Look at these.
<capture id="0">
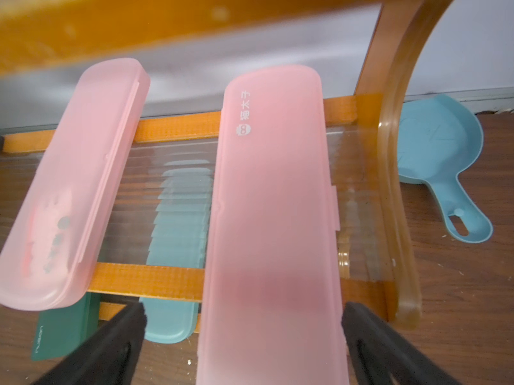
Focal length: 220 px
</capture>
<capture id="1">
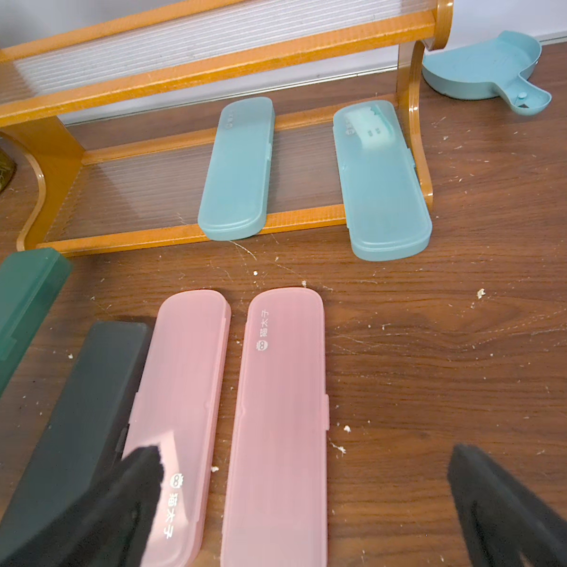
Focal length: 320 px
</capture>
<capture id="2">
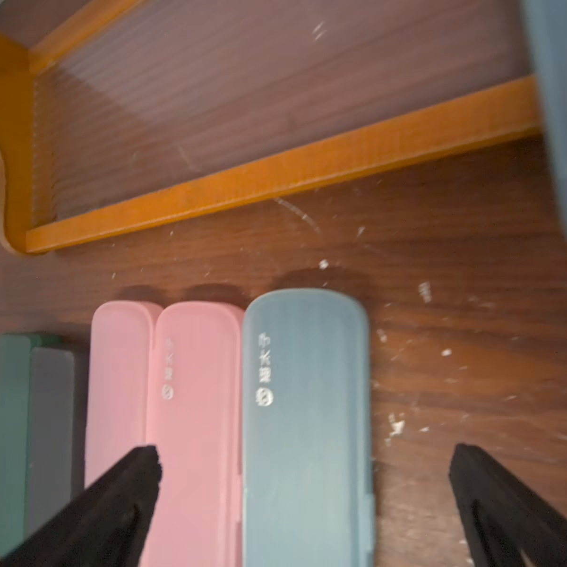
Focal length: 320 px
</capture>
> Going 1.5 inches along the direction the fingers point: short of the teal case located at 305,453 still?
Yes
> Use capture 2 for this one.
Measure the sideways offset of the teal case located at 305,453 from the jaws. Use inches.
0.3 inches right or so.
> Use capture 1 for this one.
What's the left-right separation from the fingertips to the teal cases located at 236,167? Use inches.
Maybe 2.7 inches left.
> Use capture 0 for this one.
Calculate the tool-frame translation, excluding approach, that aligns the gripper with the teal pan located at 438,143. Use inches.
The move is 10.4 inches right and 0.7 inches up.
